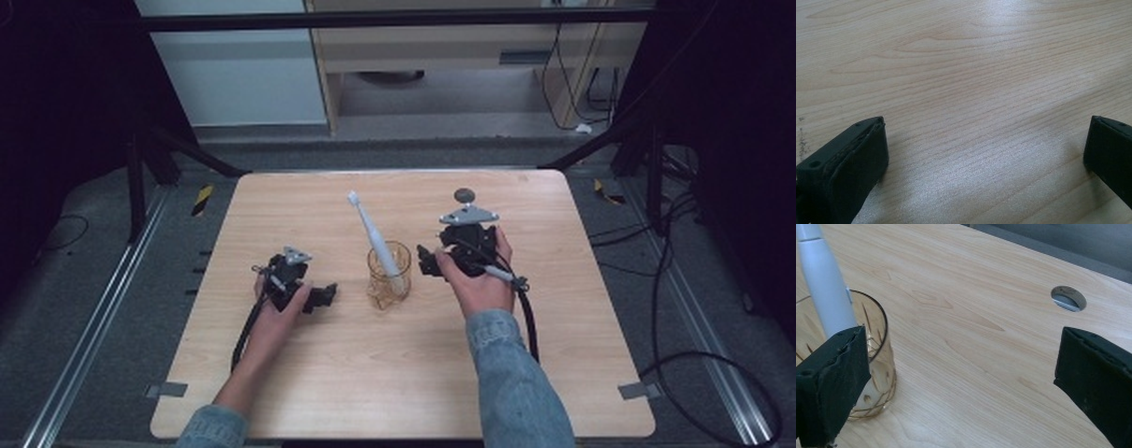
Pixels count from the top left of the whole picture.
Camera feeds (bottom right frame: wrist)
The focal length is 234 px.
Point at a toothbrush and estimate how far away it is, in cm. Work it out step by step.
Location: (823, 274)
Endpoints: (801, 268), (832, 256)
Size in pixels = √((832 - 801)² + (268 - 256)²) = 33 px
Physical size ≈ 2.0 cm
Distance from the camera = focal length × physical size / size in pixels = 234 × 2.0 / 33 = 14.2 cm
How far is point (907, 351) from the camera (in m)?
0.263
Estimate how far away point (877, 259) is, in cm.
35.3
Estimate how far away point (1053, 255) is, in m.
1.314
